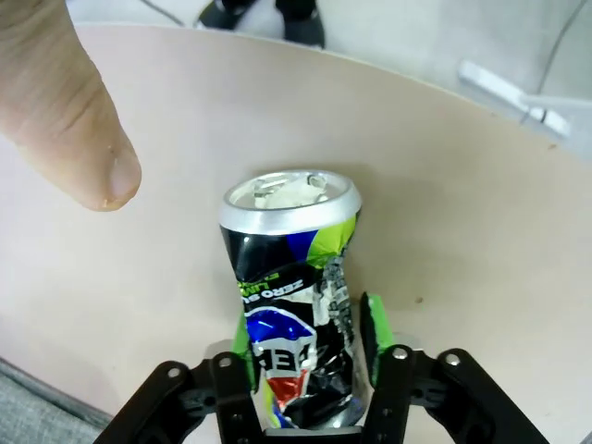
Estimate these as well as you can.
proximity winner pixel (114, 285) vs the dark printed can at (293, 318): the dark printed can at (293, 318)
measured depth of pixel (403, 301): 15.2 centimetres
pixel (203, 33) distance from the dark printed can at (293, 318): 11.3 centimetres
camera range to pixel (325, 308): 10.6 centimetres
